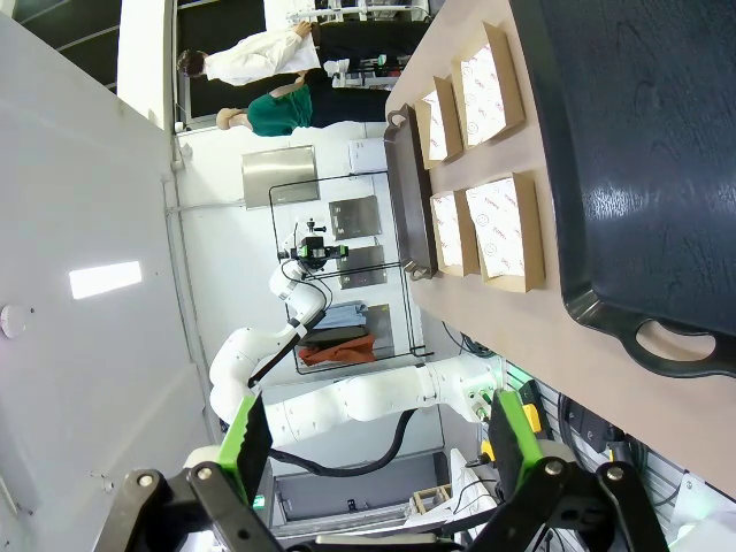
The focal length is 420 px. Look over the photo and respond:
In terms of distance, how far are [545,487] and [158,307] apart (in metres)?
3.94

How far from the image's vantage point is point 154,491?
0.08m

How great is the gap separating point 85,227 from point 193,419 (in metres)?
2.27

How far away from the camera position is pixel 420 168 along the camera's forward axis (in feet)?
2.78

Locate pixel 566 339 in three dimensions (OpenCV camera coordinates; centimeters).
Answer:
(21.8, 6.1, 43.6)

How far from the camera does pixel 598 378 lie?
0.38m

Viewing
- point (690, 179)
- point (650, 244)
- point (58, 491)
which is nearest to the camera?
point (690, 179)

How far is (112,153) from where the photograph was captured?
2.79 m

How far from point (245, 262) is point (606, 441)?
13.785 feet

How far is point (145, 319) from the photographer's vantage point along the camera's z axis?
315.6 centimetres

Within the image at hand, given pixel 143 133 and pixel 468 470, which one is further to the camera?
pixel 143 133

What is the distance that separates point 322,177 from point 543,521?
445.0cm

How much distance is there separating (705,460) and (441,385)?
78.6cm

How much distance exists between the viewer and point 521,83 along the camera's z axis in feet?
1.40

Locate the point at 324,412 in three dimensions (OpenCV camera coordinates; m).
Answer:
(-0.112, 0.293, 0.931)

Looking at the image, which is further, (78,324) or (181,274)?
(181,274)

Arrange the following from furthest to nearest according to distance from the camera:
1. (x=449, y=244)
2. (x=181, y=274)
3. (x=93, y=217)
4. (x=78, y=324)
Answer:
(x=181, y=274), (x=93, y=217), (x=78, y=324), (x=449, y=244)

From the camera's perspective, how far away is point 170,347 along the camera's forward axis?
11.919 feet

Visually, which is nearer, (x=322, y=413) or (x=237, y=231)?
(x=322, y=413)

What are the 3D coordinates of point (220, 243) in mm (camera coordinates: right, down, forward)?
(-1660, -458, 4302)

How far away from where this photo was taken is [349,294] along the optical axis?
4392 mm

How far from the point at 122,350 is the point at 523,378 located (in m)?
2.85

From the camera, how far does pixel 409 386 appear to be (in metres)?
0.99
